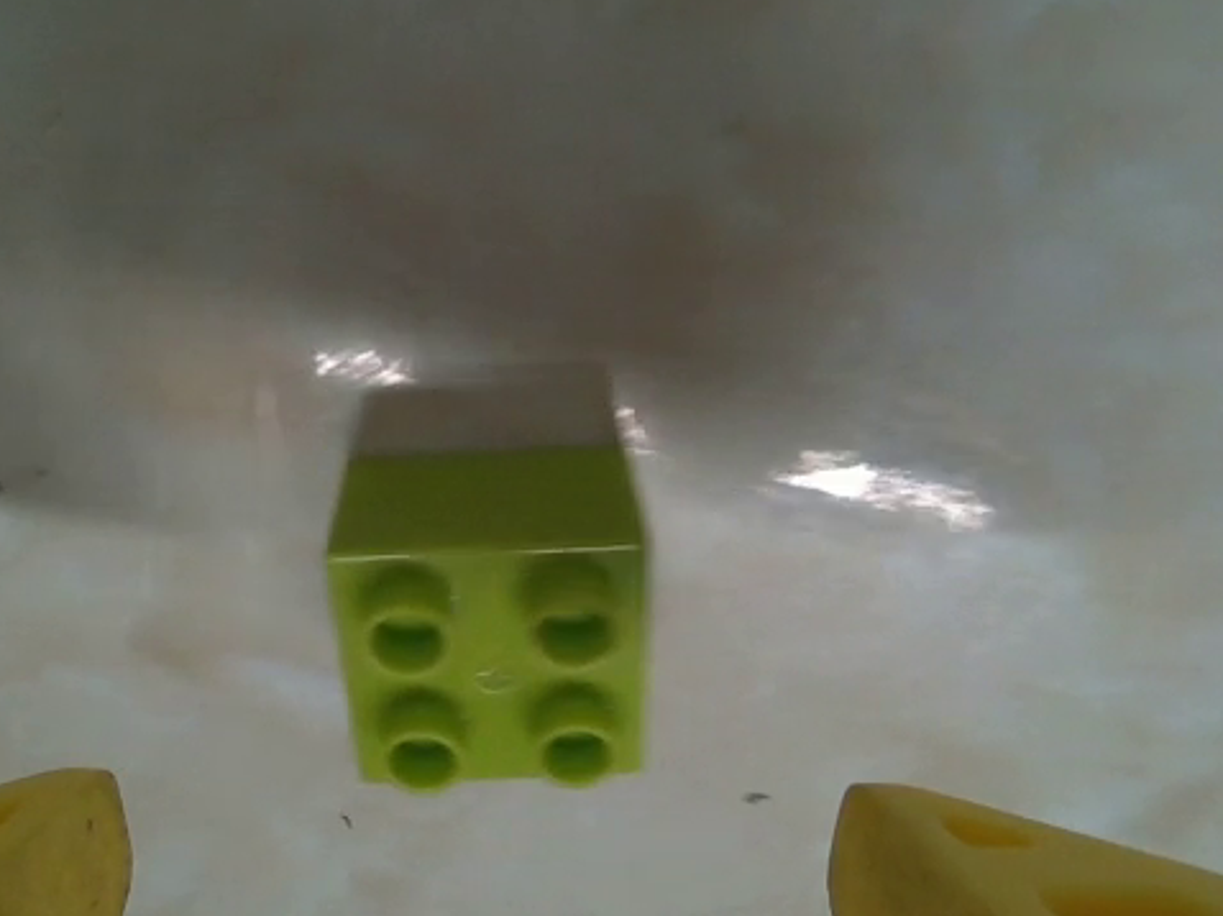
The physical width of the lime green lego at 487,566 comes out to three centimetres.
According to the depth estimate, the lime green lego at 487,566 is ten centimetres from the camera.
